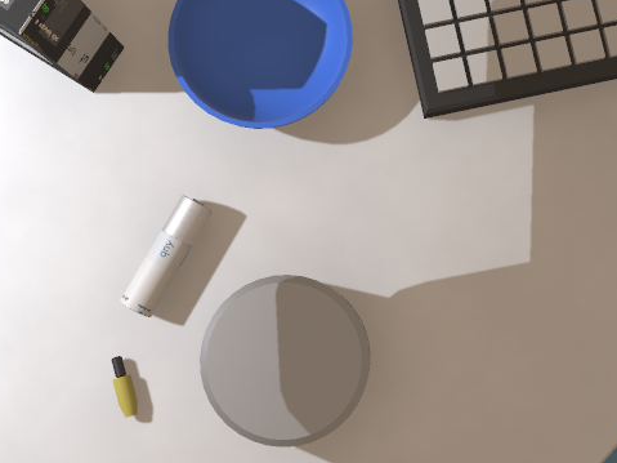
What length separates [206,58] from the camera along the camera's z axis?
44.3 cm

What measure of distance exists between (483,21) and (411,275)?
14.3cm

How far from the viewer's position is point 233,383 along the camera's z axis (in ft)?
1.294

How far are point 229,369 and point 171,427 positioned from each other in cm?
6.0

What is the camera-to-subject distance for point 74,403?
0.436 metres

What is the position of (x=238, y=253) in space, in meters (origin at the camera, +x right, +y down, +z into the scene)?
(-0.038, 0.012, 0.437)

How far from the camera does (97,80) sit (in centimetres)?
44.9

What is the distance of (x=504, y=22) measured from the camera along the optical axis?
1.384 ft

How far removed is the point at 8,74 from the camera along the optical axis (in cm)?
46.0

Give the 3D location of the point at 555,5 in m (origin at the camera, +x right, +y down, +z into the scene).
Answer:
(0.134, -0.123, 0.420)

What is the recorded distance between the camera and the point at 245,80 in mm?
444

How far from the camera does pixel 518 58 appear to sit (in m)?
0.419

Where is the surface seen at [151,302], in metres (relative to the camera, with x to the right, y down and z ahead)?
(-0.082, 0.037, 0.423)

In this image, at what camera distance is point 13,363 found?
1.447ft
